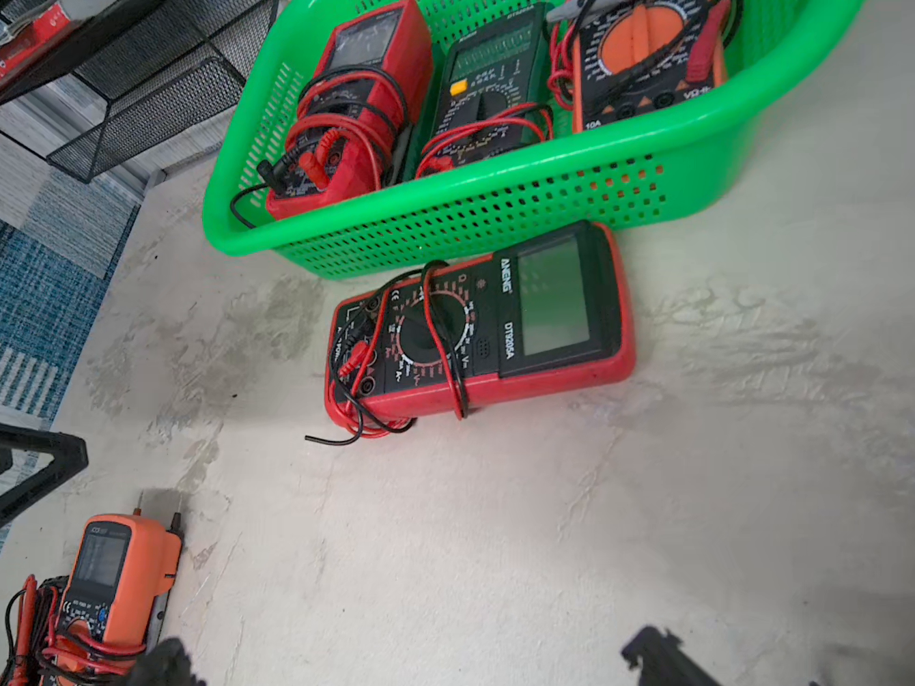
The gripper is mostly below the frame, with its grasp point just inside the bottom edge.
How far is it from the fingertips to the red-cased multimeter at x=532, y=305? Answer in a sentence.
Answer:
The red-cased multimeter at x=532, y=305 is located 0.200 m from the end effector's fingertips.
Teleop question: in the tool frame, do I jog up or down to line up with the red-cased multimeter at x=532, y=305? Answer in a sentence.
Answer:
In the gripper frame, pointing straight at the red-cased multimeter at x=532, y=305 requires the gripper to move up.
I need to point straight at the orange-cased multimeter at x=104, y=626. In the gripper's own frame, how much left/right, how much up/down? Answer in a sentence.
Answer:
The sideways and vertical offset from the gripper's axis to the orange-cased multimeter at x=104, y=626 is 0.223 m left and 0.192 m down.
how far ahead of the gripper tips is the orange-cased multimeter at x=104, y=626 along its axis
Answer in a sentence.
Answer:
The along-axis distance from the fingertips to the orange-cased multimeter at x=104, y=626 works out to 0.166 m.
